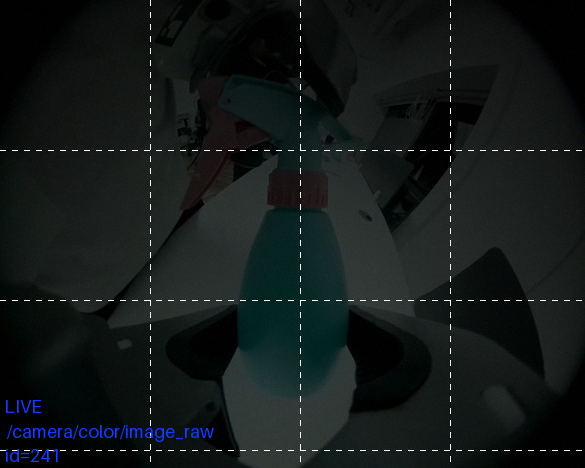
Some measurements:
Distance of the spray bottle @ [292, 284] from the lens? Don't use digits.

seventy-one millimetres

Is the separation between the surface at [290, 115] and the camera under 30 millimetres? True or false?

false

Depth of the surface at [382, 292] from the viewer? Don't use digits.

three hundred one millimetres

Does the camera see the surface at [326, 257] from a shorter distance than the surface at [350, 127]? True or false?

true

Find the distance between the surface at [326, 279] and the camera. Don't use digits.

seventy-four millimetres

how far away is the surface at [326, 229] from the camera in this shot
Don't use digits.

eighty-one millimetres

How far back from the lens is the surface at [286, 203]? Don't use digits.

seventy-seven millimetres

